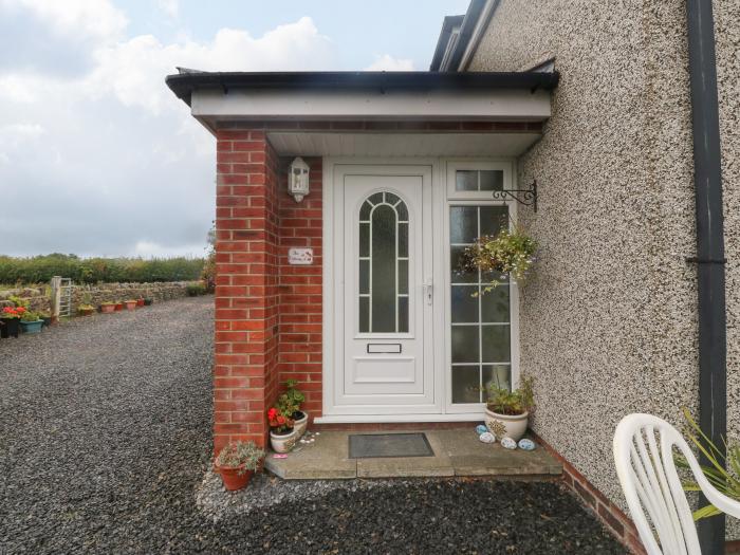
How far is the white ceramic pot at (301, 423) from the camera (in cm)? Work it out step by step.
Opposite edges: (300, 411), (299, 439)
Physical span ≈ 26.4 cm
Span in pixels = sqrt((300 - 299)^2 + (439 - 411)^2) = 28 px
Focal length ≈ 340 px
Depth = focal length * physical span / span in pixels = 340 * 26.4 / 28 = 320.6 cm
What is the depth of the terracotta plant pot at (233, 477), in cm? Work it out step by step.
Opposite edges: (216, 470), (253, 473)
Physical span ≈ 28.8 cm
Span in pixels = sqrt((253 - 216)^2 + (473 - 470)^2) = 37 px
Depth = focal length * physical span / span in pixels = 340 * 28.8 / 37 = 264.6 cm
